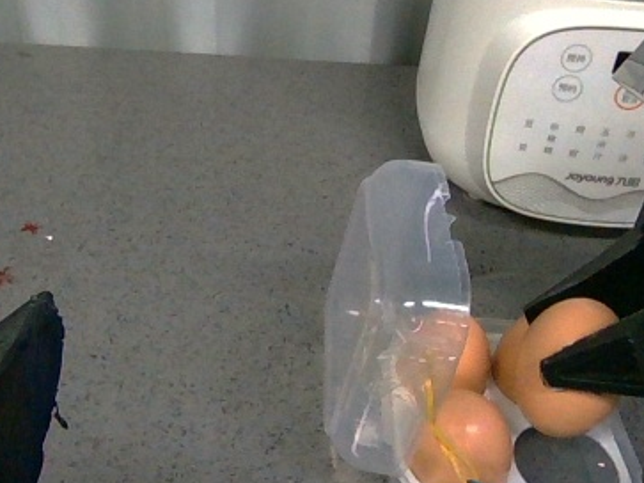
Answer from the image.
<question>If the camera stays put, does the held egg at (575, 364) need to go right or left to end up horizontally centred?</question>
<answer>Left.</answer>
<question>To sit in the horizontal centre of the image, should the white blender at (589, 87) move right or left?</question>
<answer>Left.</answer>
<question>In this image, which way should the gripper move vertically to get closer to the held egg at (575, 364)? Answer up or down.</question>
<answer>Down.</answer>
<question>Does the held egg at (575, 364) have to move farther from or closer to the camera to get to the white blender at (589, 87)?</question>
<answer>Farther.</answer>
